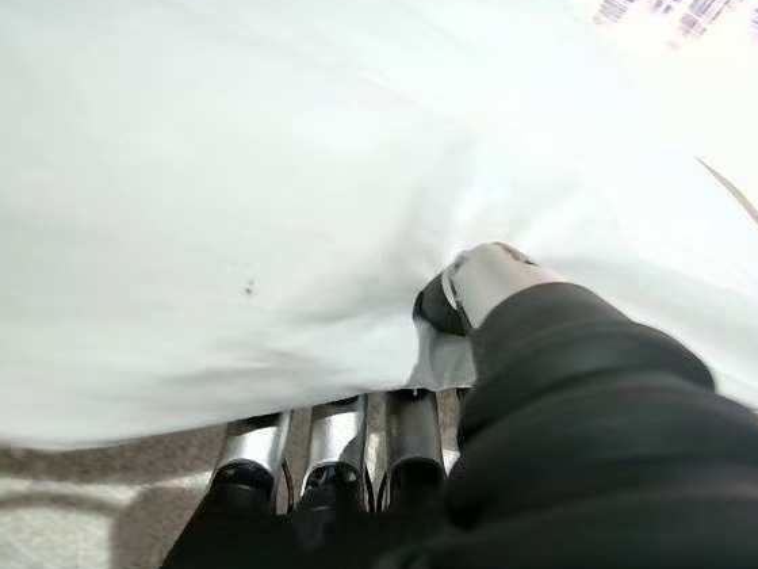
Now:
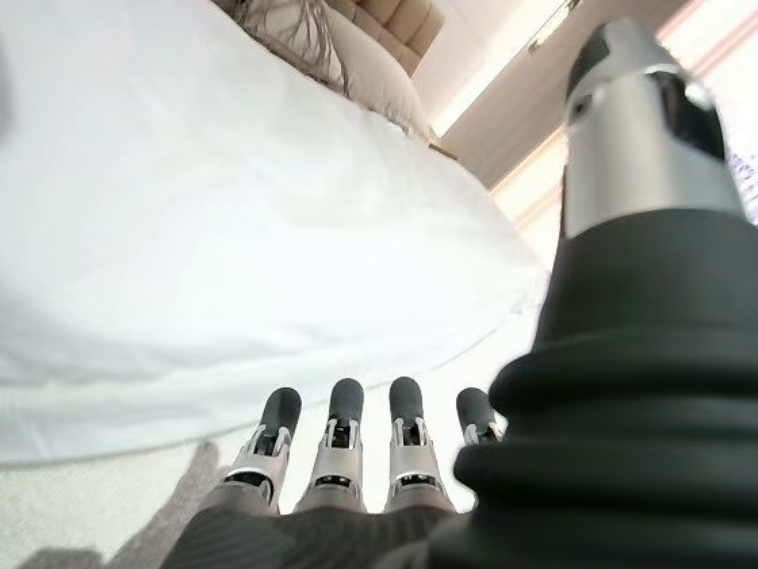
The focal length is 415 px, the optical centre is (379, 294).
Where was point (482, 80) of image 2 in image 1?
out of view
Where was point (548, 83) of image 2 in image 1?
out of view
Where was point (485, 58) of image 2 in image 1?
out of view
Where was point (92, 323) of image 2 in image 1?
out of view
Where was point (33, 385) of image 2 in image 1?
out of view
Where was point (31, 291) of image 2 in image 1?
out of view
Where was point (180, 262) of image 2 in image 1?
out of view
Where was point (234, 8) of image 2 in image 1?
out of view
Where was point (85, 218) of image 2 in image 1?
out of view
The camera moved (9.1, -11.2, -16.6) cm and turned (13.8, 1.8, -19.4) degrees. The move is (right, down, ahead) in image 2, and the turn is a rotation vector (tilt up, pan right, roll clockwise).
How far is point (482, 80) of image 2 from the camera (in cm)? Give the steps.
Same point in image 1: out of view, so can't triangulate
Depth ≈ 285.0 cm
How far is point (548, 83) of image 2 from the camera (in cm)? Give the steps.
Same point in image 1: out of view, so can't triangulate
Depth ≈ 269.0 cm
